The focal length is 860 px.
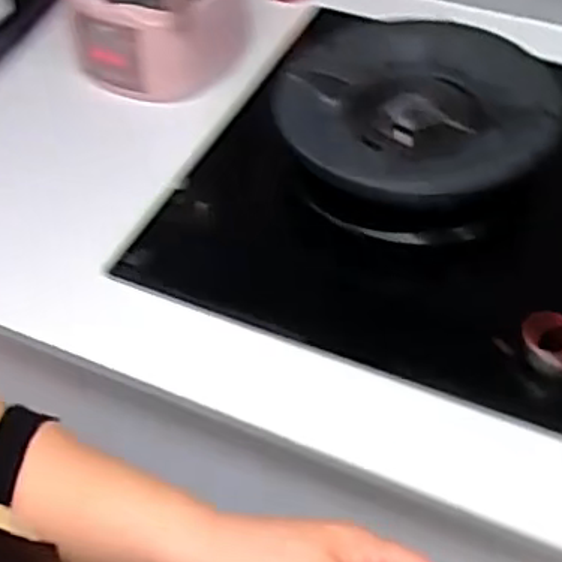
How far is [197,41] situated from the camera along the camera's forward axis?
879 mm

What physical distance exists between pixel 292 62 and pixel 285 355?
0.317 metres

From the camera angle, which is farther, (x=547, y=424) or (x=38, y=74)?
(x=38, y=74)

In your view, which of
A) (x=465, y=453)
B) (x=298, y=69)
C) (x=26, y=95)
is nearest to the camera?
(x=465, y=453)

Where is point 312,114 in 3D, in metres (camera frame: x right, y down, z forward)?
(0.030, -0.157, 0.824)

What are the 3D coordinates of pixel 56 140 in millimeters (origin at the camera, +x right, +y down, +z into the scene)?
(-241, -150, 930)

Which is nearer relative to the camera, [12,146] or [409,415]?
[409,415]

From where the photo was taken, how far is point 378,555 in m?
0.428

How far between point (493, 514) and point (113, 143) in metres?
0.554

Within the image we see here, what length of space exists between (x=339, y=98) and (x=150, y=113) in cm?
21.3

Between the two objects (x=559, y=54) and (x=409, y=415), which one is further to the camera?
(x=559, y=54)

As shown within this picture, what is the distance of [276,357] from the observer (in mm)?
704

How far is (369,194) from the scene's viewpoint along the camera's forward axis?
0.732m

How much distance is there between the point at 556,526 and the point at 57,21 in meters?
0.693

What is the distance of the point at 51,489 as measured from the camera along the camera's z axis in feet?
1.405

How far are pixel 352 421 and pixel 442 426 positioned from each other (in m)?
0.068

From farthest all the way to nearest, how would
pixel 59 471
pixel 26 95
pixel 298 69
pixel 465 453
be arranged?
pixel 26 95, pixel 298 69, pixel 465 453, pixel 59 471

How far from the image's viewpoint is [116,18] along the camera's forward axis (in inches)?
34.45

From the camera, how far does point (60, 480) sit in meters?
0.433

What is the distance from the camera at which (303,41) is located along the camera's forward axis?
90.4 centimetres

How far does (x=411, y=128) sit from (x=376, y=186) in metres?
0.103

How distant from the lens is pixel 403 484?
24.47 inches

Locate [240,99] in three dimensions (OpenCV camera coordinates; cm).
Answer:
(-4.2, -18.5, 89.5)
